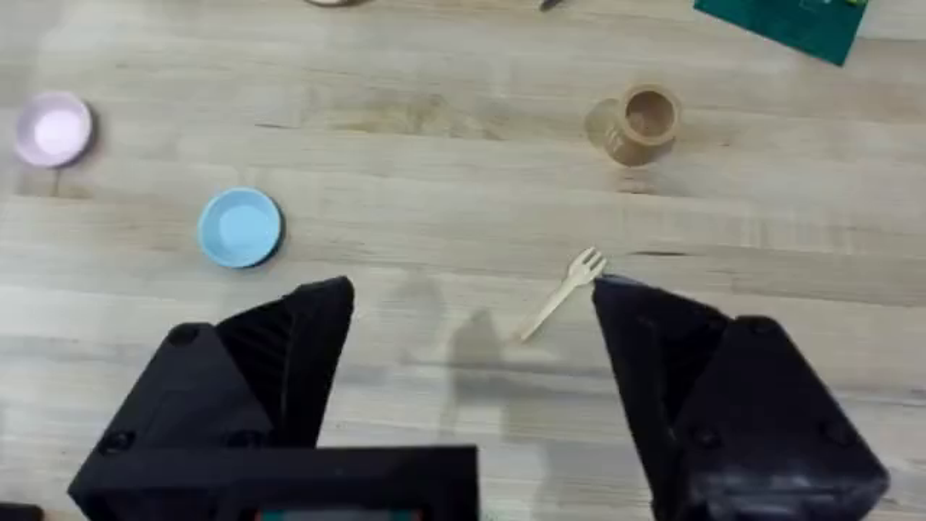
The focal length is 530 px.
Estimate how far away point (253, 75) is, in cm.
54.9
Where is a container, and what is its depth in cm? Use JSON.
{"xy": [635, 123], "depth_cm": 50.5}
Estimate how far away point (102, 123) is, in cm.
54.5
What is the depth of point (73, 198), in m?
0.532
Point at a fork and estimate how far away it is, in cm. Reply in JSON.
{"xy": [563, 294], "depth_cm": 50.2}
